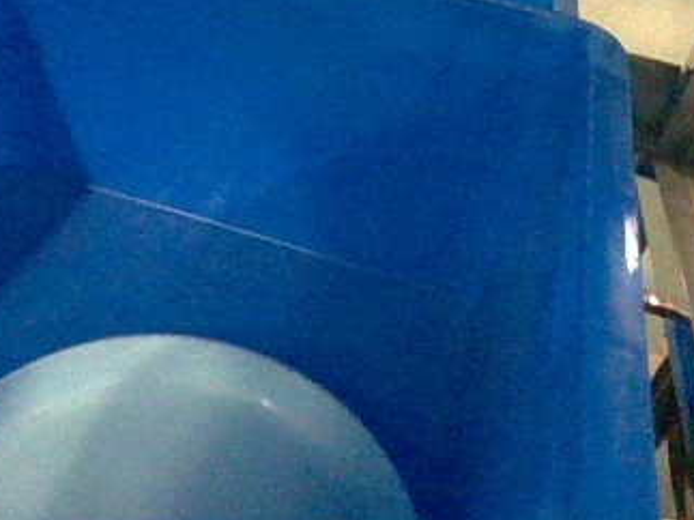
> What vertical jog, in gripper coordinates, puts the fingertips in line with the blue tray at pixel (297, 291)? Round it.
8 in down
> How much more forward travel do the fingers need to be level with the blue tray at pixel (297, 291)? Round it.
12 in
